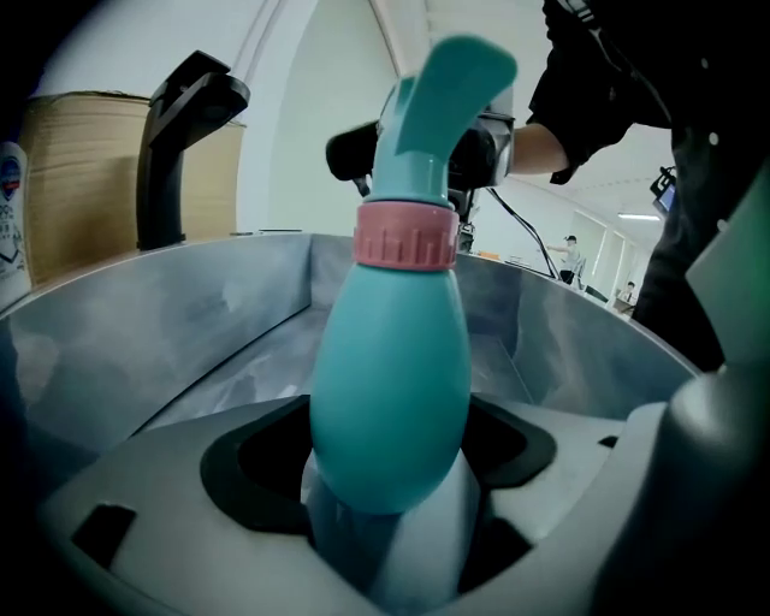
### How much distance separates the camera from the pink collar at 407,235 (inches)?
around 2.6 in

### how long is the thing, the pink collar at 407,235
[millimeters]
around 42 mm

